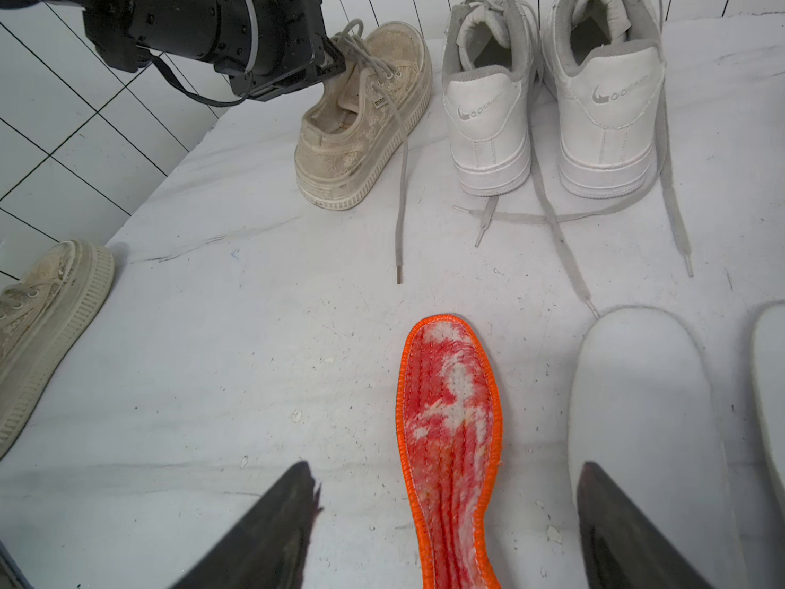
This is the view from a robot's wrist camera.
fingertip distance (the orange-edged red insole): 0.148 metres
